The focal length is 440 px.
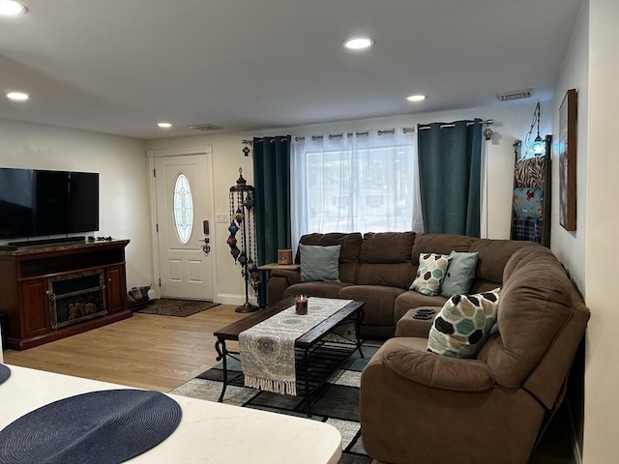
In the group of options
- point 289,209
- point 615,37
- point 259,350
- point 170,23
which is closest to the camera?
point 615,37

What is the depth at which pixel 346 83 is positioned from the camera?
3.56 m

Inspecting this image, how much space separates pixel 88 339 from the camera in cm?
460

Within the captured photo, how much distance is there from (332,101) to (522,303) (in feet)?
9.40

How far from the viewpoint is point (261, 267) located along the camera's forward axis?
17.1ft

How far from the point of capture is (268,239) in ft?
18.5

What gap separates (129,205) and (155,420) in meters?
5.67

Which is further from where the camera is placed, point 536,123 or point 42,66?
point 536,123

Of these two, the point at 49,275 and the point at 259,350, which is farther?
the point at 49,275

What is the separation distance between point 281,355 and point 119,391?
177cm

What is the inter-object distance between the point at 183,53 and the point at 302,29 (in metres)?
0.82

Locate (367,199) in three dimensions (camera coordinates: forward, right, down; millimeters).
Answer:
(5188, 676, -381)

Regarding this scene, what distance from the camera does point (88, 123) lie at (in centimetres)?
496

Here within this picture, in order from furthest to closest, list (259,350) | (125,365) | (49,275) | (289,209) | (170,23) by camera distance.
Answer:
(289,209) > (49,275) > (125,365) > (259,350) > (170,23)

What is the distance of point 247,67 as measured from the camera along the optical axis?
3.08 metres

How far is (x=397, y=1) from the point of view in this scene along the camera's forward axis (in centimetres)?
214

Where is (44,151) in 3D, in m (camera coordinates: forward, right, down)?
(4.99, -3.00, -0.91)

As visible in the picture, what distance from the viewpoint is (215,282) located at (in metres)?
6.15

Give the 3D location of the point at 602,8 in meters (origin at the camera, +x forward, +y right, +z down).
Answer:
(1.90, 1.26, -0.96)

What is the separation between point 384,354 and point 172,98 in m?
2.90

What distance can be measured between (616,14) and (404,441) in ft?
7.01

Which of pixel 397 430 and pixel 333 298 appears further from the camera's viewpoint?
pixel 333 298

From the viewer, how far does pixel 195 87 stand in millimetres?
3559
